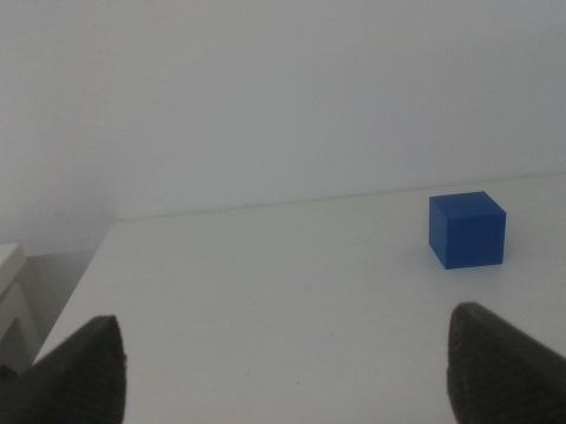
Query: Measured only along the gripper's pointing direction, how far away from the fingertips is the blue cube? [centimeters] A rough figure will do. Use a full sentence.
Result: The approach depth from the fingertips to the blue cube is about 33 cm.
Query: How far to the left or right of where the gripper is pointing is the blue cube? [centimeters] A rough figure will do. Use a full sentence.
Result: Laterally, the blue cube lies away from the gripper tips by 16 cm to the right.
